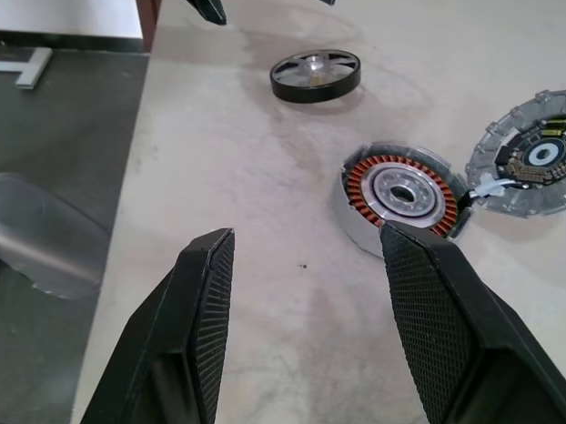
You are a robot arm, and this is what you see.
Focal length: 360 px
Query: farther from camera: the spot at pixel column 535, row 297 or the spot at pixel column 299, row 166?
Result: spot at pixel column 299, row 166
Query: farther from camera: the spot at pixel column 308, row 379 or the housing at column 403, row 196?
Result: housing at column 403, row 196
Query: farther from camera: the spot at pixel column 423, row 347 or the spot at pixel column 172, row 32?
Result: spot at pixel column 172, row 32
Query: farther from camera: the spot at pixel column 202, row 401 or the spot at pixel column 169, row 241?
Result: spot at pixel column 169, row 241
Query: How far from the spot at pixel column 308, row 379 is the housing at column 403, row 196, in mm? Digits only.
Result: 145
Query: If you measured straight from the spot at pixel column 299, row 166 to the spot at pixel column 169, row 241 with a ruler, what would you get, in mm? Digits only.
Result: 115
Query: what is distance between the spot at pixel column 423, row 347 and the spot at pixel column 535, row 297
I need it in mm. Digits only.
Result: 201
